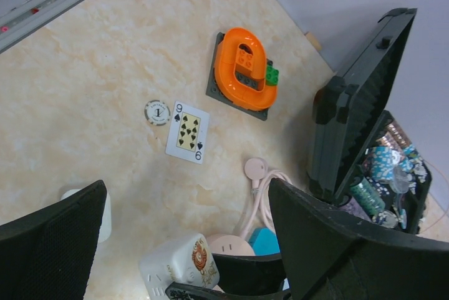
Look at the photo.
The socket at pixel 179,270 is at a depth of 25.1 centimeters.
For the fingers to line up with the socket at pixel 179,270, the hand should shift 0.9 centimeters left.
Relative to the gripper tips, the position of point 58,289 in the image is lower.
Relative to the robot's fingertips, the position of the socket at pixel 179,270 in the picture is lower.
